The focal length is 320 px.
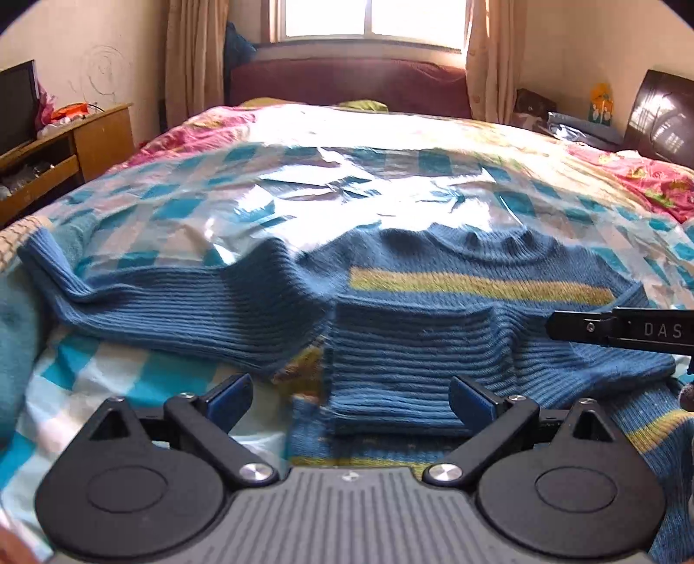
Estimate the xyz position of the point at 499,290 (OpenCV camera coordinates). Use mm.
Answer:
(128, -9, 256)

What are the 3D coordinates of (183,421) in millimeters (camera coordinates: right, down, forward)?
(-45, 33, 75)

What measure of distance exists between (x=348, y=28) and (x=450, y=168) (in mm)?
2163

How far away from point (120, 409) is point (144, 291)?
20.4 centimetres

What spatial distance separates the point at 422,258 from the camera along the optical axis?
0.28m

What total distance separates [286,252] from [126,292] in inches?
5.99

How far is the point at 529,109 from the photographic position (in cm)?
157.5

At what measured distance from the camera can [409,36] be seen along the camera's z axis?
5.503ft

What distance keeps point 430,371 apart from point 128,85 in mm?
2393

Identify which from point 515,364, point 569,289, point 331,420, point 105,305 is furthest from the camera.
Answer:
point 569,289

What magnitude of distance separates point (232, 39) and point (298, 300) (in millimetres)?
2438

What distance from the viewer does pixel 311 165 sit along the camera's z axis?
45.9 cm

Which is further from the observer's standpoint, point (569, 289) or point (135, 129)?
point (135, 129)

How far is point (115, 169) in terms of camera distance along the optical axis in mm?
604

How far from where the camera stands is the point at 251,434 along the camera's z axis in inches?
6.68

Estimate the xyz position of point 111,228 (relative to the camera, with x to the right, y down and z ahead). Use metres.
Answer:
(-0.308, -0.093, 0.328)

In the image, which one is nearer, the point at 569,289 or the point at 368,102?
the point at 569,289

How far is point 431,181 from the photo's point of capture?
454 millimetres

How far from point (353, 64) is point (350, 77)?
0.10 metres

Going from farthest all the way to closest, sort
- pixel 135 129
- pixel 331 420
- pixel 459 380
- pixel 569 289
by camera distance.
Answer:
pixel 135 129 > pixel 569 289 > pixel 331 420 > pixel 459 380

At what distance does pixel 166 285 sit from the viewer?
0.796ft

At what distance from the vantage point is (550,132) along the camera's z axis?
4.181ft

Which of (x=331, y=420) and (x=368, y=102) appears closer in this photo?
(x=331, y=420)
